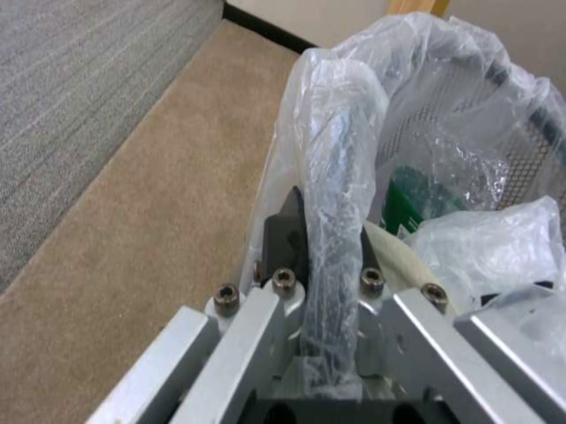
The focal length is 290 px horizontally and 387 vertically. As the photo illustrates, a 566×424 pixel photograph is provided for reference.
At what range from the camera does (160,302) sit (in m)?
0.498

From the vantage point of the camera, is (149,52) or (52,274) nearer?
(52,274)

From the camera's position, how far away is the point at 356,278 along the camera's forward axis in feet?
0.317

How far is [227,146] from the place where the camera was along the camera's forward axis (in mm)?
771

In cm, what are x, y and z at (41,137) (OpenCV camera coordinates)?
(-51.0, -12.2, 60.2)

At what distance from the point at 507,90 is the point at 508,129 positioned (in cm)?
2.1

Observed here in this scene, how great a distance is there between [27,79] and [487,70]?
0.911 metres

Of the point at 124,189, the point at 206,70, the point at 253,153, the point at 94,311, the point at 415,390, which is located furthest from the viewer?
the point at 206,70

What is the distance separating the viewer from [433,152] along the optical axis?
0.610 feet

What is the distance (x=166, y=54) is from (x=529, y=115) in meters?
0.979

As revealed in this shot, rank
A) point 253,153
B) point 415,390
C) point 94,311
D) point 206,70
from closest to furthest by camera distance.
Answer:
1. point 415,390
2. point 94,311
3. point 253,153
4. point 206,70

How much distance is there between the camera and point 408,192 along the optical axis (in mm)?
198

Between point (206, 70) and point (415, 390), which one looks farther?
point (206, 70)

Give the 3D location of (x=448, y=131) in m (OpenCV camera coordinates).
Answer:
(0.102, -0.039, 0.177)

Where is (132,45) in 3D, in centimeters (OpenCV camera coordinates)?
(-47.0, -39.7, 89.3)

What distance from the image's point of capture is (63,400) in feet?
1.292

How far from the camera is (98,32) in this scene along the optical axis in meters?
0.878

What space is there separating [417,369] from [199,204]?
0.598 m

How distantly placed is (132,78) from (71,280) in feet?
1.621

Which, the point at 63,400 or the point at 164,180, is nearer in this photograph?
the point at 63,400

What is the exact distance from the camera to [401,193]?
7.86 inches

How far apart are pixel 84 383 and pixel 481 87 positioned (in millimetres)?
525

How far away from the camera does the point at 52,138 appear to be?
610 mm
